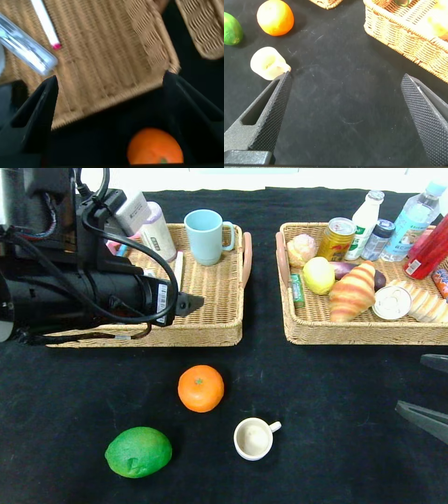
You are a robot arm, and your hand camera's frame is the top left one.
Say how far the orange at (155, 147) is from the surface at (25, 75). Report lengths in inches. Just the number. 8.5
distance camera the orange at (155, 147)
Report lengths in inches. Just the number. 7.8
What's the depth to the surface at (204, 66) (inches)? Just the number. 11.2
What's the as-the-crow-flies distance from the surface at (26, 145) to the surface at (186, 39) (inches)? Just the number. 11.9
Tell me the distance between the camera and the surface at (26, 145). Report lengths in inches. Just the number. 2.5
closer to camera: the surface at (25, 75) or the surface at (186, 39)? surface at (25, 75)
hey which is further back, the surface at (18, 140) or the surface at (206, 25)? surface at (206, 25)
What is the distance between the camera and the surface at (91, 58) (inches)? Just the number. 9.7
